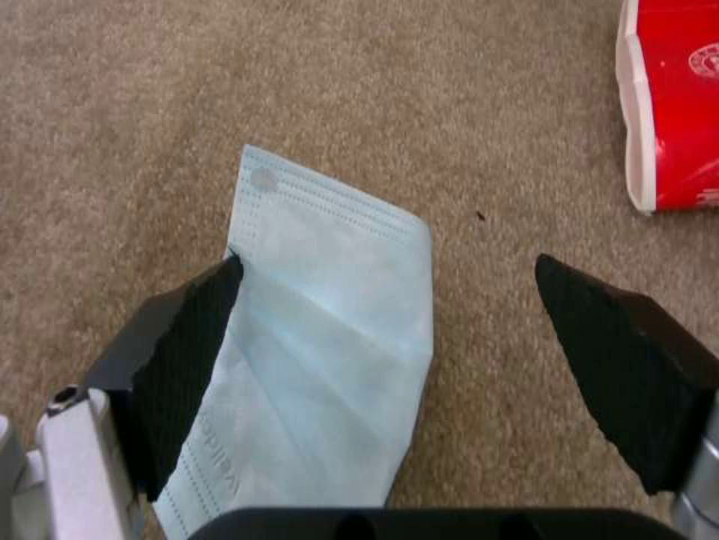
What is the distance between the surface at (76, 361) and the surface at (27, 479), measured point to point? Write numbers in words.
Nine centimetres.
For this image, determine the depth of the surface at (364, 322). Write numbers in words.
Thirteen centimetres.
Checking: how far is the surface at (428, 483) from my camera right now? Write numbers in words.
Fourteen centimetres.
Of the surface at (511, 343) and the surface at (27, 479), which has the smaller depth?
The surface at (27, 479).
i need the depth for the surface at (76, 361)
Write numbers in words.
Fourteen centimetres.
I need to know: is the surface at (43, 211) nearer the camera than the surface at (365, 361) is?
Nope.
